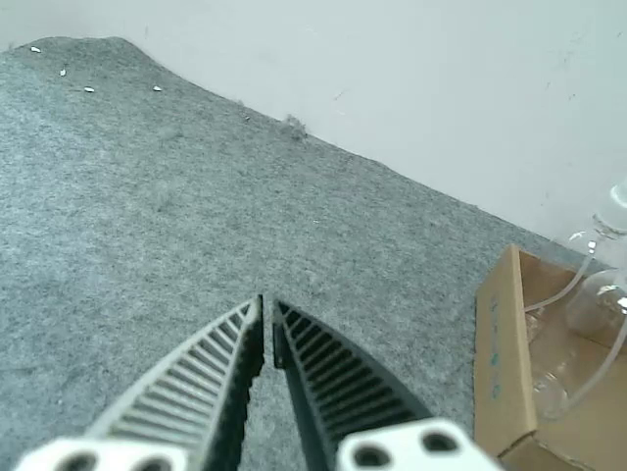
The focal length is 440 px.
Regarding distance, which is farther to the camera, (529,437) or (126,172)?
(126,172)

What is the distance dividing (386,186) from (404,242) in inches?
3.47

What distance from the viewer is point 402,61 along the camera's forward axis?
481 mm

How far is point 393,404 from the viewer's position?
8.8 centimetres

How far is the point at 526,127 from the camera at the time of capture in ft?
1.532

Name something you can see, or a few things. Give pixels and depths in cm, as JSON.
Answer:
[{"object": "grey mat", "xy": [148, 196], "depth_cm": 39.0}]

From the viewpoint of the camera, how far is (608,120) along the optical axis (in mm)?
433

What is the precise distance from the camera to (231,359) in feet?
0.340

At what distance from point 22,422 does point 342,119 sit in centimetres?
44.0

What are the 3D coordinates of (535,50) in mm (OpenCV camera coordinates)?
(215, -181, 427)

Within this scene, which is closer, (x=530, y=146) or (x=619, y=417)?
(x=619, y=417)

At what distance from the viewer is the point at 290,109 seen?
563 millimetres

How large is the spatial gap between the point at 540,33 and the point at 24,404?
0.499 m

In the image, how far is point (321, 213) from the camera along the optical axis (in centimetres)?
43.4

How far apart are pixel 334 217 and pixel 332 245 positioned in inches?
1.68

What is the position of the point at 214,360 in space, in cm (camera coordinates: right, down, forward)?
(-2.3, 2.8, 10.3)

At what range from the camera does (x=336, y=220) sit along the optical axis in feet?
1.415

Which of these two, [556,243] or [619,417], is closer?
[619,417]
